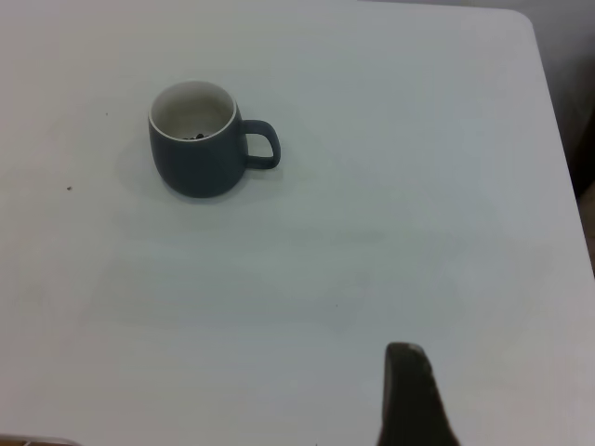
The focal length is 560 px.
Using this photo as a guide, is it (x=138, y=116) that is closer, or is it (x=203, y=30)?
(x=138, y=116)

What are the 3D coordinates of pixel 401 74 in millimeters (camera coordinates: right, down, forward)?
(122, -172, 639)

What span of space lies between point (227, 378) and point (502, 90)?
428 mm

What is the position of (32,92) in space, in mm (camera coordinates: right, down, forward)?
(-282, -147, 620)

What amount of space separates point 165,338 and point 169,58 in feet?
1.107

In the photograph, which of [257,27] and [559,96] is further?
[559,96]

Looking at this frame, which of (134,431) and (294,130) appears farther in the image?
(294,130)

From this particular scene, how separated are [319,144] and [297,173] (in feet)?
0.144

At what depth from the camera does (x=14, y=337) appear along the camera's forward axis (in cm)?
47.7

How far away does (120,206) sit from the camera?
54.5 centimetres

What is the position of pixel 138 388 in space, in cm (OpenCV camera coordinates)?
(-12.3, 12.9, 45.5)

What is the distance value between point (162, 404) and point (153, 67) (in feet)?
1.241

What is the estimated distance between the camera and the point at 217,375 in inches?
18.13

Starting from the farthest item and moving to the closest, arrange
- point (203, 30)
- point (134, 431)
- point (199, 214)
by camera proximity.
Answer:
1. point (203, 30)
2. point (199, 214)
3. point (134, 431)

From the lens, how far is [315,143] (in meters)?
0.587

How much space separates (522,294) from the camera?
501 mm

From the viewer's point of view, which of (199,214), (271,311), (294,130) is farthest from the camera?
(294,130)

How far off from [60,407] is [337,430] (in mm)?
217

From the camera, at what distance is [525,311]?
492 mm

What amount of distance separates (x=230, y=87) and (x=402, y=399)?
0.566 meters

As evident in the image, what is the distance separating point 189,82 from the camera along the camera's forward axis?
528 mm

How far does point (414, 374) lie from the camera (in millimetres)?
108

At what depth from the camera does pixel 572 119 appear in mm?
875
